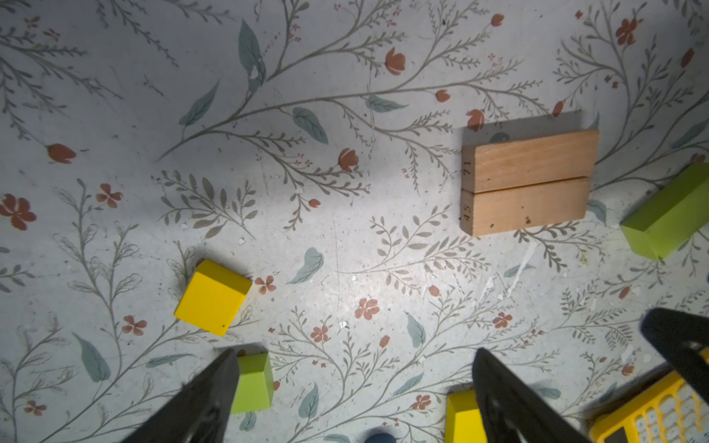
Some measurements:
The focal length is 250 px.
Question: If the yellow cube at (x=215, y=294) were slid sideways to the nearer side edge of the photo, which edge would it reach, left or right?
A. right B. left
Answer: B.

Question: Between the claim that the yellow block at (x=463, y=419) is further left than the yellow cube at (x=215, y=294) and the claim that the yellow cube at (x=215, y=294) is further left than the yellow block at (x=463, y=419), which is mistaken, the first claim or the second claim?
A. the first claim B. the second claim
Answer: A.

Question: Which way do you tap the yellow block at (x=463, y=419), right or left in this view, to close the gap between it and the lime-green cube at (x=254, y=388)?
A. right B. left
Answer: B.

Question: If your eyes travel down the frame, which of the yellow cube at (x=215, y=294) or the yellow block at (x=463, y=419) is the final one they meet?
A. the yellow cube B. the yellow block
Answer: B.

